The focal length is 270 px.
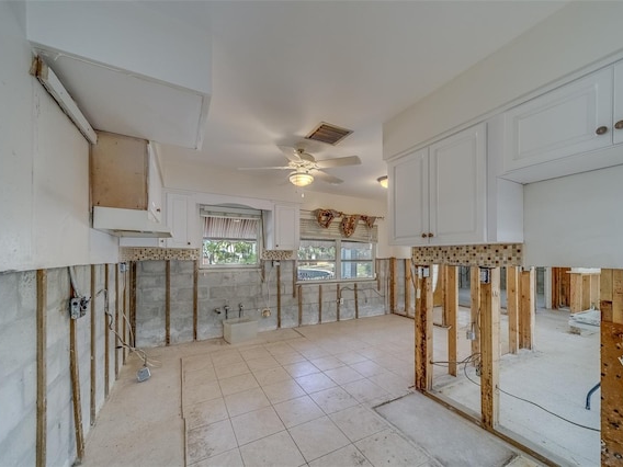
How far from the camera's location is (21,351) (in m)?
1.31

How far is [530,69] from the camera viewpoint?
1.53 metres

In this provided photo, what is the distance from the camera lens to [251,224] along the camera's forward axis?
5.07 metres

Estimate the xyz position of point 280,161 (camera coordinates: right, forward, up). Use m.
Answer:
(-0.44, 3.90, 1.02)

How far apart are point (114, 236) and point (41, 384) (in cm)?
190

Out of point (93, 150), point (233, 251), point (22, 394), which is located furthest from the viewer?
point (233, 251)

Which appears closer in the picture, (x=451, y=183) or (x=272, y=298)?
(x=451, y=183)

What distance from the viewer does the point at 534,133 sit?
1.52 meters

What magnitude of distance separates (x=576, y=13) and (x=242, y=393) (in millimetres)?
3701

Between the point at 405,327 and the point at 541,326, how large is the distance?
8.35 ft

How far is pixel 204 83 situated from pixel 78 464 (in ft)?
8.53

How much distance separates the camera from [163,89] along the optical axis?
1521 millimetres

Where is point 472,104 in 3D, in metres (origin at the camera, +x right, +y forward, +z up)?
(1.12, 1.87, 0.90)

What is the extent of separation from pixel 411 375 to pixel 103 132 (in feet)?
12.2

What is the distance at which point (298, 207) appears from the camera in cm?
512

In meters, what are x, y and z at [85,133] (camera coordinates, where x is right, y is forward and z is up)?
(-1.50, 1.86, 0.66)

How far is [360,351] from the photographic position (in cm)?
390

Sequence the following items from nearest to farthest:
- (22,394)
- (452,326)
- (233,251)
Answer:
(22,394), (452,326), (233,251)

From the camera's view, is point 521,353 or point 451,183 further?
point 521,353

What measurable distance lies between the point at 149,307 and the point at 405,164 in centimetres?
412

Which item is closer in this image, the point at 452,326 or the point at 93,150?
the point at 93,150

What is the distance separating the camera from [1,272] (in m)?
1.18

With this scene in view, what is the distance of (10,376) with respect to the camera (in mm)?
1226
